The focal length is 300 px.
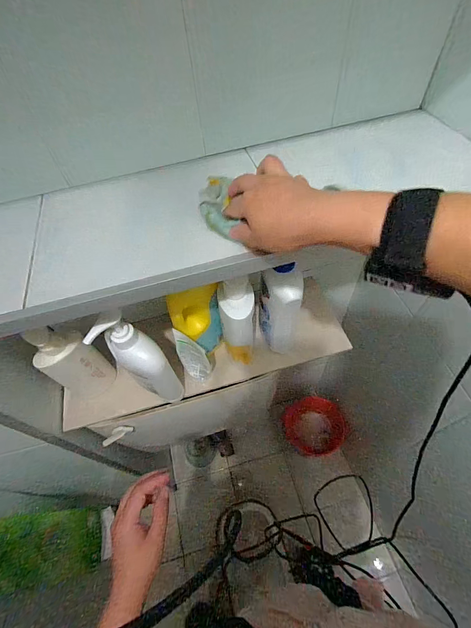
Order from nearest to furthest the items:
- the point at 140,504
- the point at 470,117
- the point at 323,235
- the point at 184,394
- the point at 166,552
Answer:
the point at 323,235 → the point at 140,504 → the point at 470,117 → the point at 184,394 → the point at 166,552

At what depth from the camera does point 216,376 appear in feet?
2.100

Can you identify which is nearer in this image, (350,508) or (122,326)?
(122,326)

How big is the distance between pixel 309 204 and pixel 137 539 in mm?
408

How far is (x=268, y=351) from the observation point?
2.122 ft

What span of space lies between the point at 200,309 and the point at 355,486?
2.031 ft

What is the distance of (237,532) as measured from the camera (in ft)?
2.614

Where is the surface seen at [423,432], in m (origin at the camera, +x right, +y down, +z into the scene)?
(0.401, 0.253, 0.651)

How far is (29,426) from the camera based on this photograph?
0.525 m

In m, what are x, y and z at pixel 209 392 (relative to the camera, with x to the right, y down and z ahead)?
(-0.055, 0.165, 0.636)

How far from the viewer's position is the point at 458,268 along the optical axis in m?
0.184

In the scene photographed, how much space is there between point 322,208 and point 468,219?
0.309ft

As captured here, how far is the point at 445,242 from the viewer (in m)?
0.183

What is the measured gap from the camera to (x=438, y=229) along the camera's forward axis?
0.183 meters

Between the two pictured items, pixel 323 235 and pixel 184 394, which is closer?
pixel 323 235

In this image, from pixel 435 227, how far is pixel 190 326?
16.55 inches

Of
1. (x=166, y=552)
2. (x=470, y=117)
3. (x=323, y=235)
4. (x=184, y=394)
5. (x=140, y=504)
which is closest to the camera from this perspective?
(x=323, y=235)

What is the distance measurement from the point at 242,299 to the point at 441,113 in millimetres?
416

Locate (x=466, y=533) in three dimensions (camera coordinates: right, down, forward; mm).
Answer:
(395, 375, 521)

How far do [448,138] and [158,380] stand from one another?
57.9cm

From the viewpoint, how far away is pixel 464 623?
48.7 centimetres

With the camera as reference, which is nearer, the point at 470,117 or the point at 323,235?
the point at 323,235

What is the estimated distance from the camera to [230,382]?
0.636 metres
